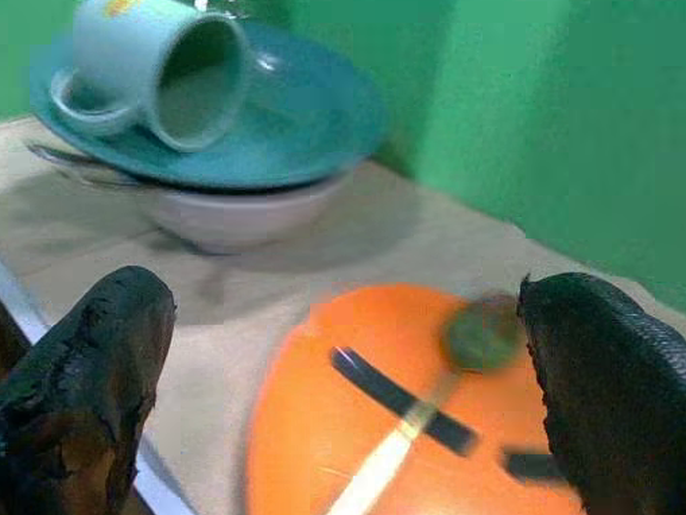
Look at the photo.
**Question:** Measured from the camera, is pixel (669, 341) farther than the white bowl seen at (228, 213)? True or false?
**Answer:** False.

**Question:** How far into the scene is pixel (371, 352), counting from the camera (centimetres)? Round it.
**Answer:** Approx. 28 centimetres.

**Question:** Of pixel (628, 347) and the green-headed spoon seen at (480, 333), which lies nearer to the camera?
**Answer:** Pixel (628, 347).

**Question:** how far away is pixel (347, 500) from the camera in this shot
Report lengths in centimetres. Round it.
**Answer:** Approx. 21 centimetres.

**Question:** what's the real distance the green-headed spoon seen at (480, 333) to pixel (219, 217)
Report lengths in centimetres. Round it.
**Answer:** Approx. 14 centimetres.

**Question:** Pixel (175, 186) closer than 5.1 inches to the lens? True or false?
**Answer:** False.

